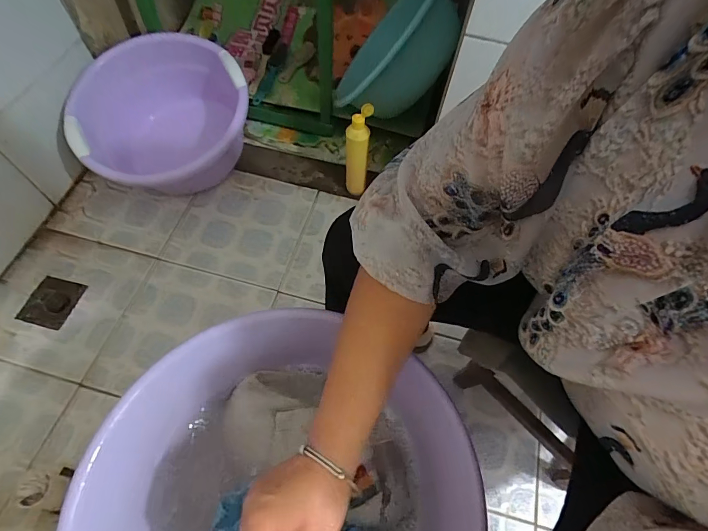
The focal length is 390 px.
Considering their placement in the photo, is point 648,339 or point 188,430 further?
point 188,430

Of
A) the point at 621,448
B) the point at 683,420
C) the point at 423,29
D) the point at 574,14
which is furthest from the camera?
the point at 423,29

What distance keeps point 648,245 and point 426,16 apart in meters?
0.758

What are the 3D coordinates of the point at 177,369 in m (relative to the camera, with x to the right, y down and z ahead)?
(-0.186, 0.110, 0.418)

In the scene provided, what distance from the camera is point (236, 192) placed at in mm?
1003

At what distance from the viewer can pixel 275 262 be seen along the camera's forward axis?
926 millimetres

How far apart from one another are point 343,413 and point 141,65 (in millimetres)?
1031

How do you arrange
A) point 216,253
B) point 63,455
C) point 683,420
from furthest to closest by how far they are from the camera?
point 216,253, point 63,455, point 683,420

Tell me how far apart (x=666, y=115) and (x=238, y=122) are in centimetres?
100.9

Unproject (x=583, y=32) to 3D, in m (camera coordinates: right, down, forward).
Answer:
(0.114, -0.116, 0.191)

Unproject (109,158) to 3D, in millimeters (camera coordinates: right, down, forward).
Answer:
(-607, -268, 984)

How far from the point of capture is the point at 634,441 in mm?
264

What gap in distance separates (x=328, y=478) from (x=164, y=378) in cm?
20.9

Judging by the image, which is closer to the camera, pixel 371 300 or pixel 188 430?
pixel 371 300

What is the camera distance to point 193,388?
44.3cm

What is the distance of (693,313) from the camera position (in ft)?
0.686

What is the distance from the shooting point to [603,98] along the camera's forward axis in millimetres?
203

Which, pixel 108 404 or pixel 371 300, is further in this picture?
pixel 108 404

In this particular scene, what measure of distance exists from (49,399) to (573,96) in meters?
0.964

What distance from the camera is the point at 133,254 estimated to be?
0.927 metres

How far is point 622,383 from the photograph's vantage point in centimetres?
23.5

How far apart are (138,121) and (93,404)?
71.0 centimetres

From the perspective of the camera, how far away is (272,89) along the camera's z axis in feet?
3.644
